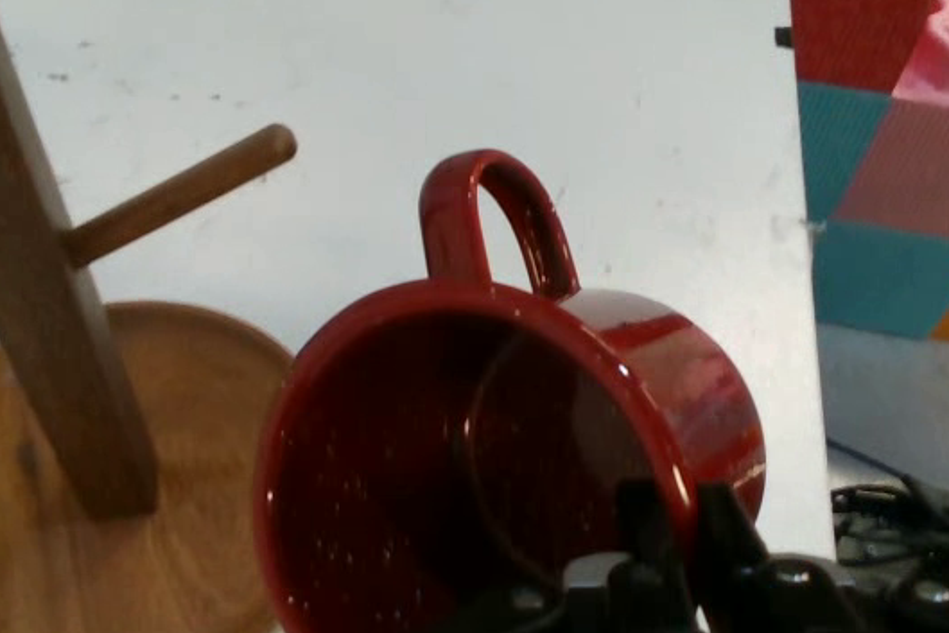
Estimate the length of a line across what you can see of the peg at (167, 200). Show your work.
Actual span ≈ 6.2 cm
Edges: (67, 252), (294, 136)
Apparent span = √((294 - 67)² + (252 - 136)²) = 255 px
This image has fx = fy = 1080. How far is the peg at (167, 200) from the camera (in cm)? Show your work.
Depth = focal length · actual span / apparent span = 1080 · 6.2 / 255 = 26.3 cm
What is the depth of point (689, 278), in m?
0.456
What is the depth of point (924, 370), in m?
1.167
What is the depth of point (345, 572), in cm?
22.3
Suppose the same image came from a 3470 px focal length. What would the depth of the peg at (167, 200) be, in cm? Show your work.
Depth = focal length · actual span / apparent span = 3470 · 6.2 / 255 = 84.4 cm
